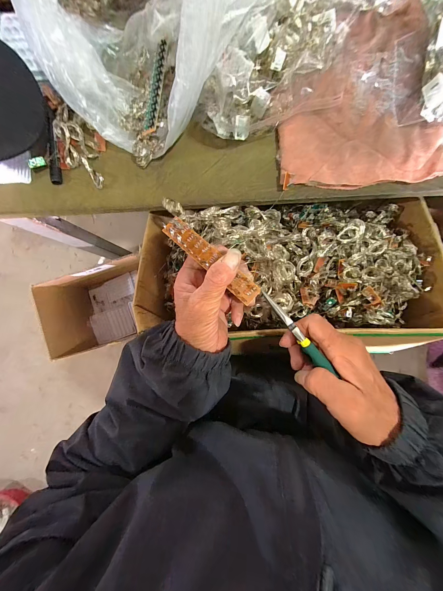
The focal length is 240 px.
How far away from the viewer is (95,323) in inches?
40.82

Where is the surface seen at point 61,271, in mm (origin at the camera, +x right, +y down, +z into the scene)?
(-759, -116, 1121)

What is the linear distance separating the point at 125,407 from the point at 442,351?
61.0 cm

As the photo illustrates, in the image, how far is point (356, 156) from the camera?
309 millimetres

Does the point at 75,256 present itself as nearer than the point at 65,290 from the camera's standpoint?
No

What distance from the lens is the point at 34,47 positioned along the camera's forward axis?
283 millimetres

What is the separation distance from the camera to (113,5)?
35.6 centimetres

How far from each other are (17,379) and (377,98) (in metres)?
1.660

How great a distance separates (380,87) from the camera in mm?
314

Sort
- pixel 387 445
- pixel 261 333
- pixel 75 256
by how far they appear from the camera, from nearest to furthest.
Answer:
pixel 387 445
pixel 261 333
pixel 75 256

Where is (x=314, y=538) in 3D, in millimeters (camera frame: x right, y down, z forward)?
(57, 147, 143)

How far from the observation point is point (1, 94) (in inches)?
12.88

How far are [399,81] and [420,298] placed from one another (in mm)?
296

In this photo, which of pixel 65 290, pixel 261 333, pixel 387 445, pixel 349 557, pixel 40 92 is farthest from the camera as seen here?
pixel 65 290

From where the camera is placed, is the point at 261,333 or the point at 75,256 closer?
the point at 261,333

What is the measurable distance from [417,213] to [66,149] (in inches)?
21.41

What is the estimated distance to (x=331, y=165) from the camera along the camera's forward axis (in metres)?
0.312

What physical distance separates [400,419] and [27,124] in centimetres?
57.7

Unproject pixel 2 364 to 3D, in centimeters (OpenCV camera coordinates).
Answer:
(-109.3, 34.5, 117.7)

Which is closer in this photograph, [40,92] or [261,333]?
[261,333]

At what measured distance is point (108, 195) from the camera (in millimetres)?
352

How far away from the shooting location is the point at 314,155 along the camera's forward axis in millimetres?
313

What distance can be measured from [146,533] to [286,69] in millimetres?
473
